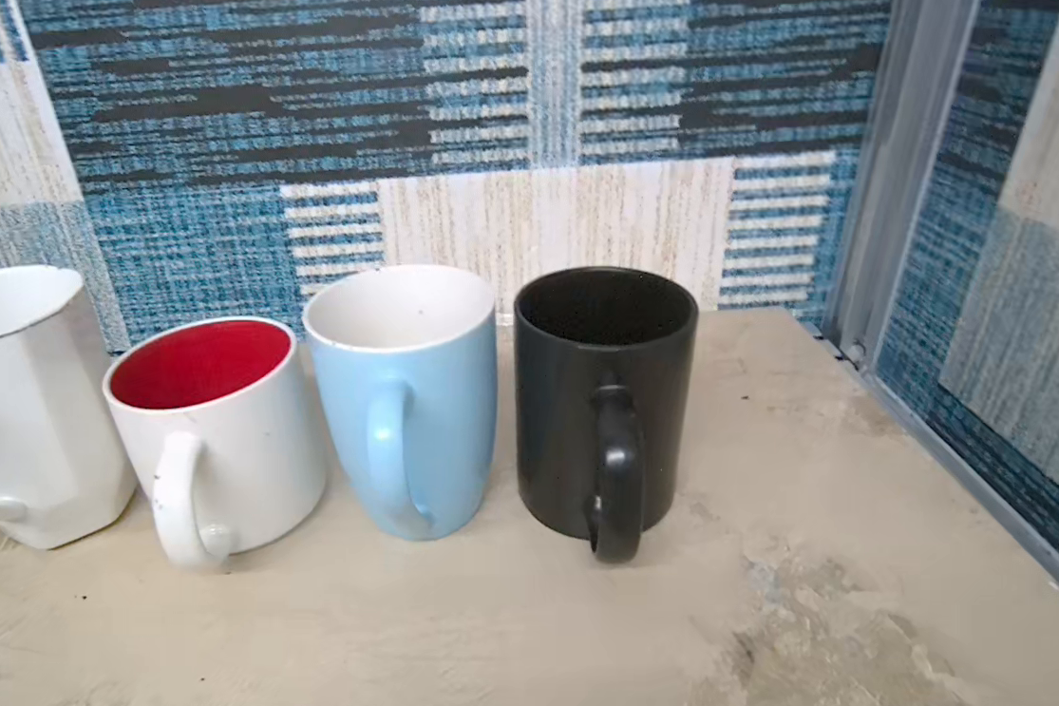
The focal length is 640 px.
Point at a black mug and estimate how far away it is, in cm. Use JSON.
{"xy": [605, 326], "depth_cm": 32.4}
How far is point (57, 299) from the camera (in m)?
0.312
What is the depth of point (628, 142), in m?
0.446
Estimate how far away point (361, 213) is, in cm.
46.7
